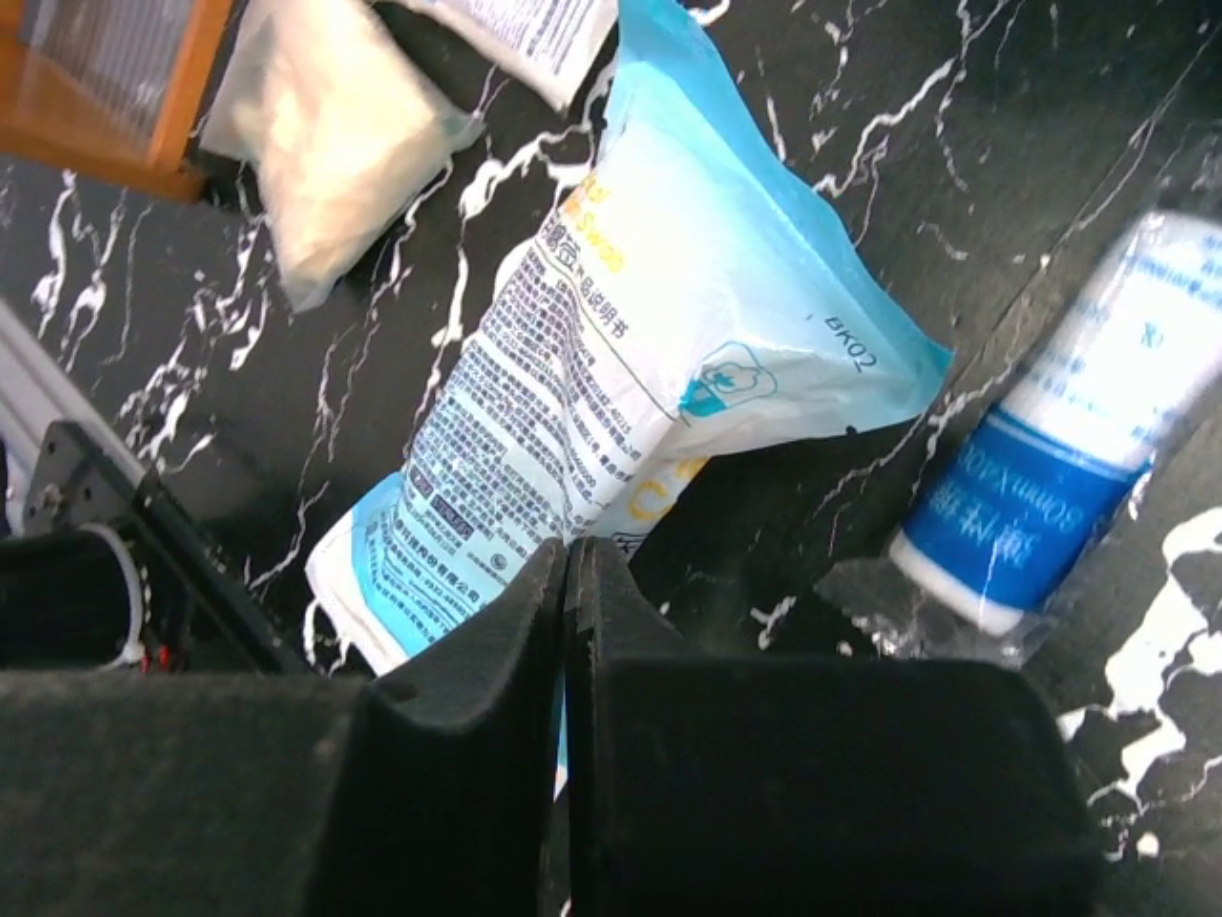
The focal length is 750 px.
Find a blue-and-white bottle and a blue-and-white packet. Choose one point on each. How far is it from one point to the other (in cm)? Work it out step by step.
Blue-and-white bottle: pixel (1070, 480), depth ≈ 13.9 cm
Blue-and-white packet: pixel (611, 365), depth ≈ 12.6 cm
Offset in the image plane ≈ 8.7 cm
Depth offset = 13.9 - 12.6 = 1.3 cm
Total distance = √(offset in the image plane² + depth offset²) = √(8.7² + 1.3²) = 8.8 cm
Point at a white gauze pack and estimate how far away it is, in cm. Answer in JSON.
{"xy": [346, 115], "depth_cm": 23.7}
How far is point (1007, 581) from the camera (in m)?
0.146
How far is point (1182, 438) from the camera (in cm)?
15.3
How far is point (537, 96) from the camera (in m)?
0.229
